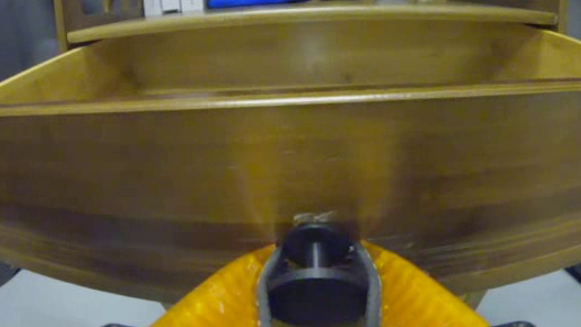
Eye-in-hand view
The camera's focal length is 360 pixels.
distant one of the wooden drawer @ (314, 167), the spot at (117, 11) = the spot at (117, 11)
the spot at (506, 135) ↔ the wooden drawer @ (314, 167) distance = 77 mm
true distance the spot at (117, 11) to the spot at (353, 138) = 453 mm
